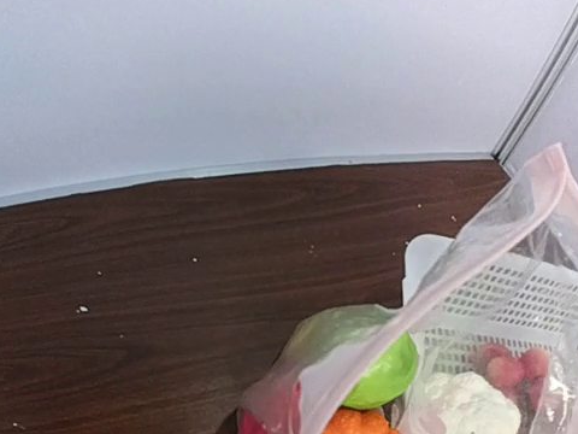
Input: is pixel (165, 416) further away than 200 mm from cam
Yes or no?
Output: Yes.
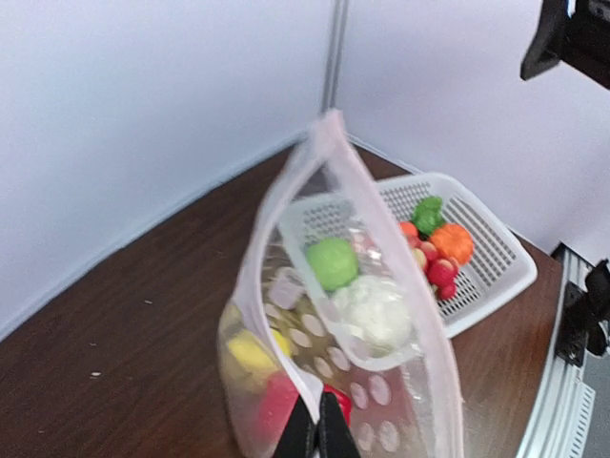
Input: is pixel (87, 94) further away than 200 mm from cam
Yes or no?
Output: Yes.
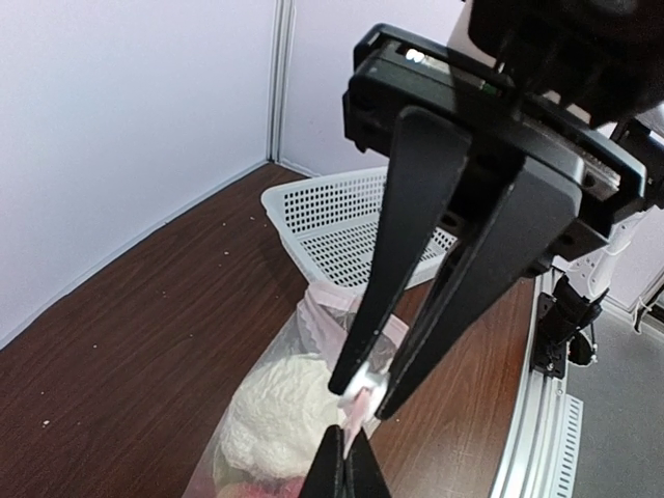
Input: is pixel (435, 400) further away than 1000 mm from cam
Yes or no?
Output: No.
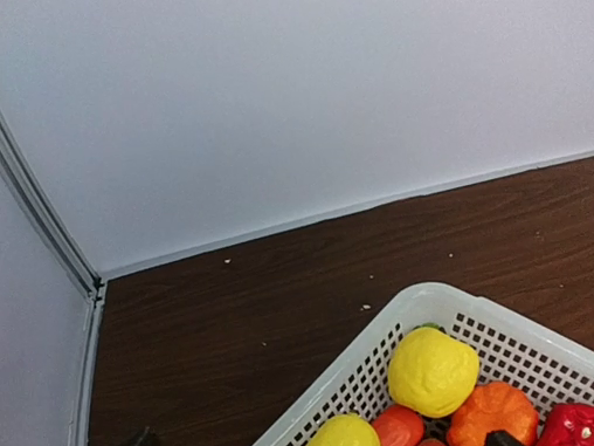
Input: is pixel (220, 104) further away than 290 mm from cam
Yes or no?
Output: Yes.
